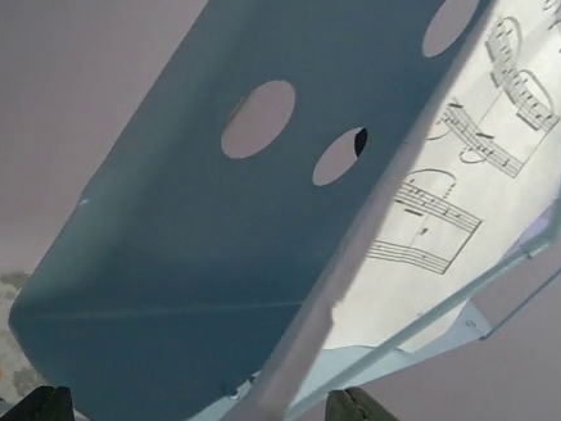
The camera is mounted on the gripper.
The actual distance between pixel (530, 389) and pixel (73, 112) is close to 27.2 in.
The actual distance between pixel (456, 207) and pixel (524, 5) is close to 3.0 in.
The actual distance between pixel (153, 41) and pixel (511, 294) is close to 22.4 in.
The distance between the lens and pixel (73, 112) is 25.7 in.
